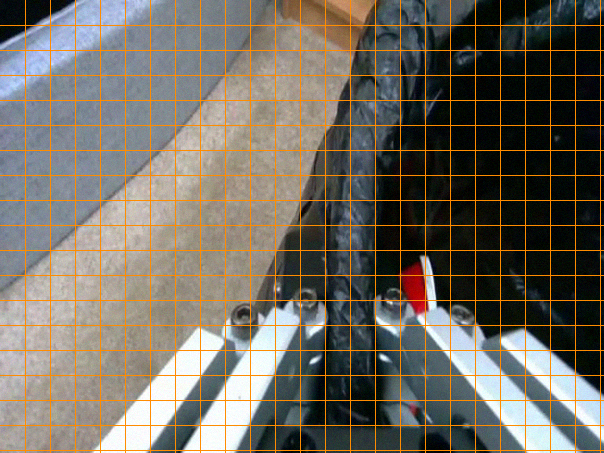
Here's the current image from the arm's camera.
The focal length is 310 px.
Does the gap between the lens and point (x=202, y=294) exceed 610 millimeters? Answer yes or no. no
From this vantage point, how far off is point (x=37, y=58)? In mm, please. 305 millimeters
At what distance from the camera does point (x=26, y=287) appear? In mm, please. 385 millimeters
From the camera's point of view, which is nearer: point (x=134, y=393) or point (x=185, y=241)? point (x=134, y=393)
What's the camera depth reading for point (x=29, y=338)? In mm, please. 364 millimeters
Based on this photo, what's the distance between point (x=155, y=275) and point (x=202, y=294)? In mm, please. 67 millimeters
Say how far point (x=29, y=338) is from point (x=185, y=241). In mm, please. 197 millimeters
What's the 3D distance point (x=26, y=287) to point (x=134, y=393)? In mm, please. 181 millimeters
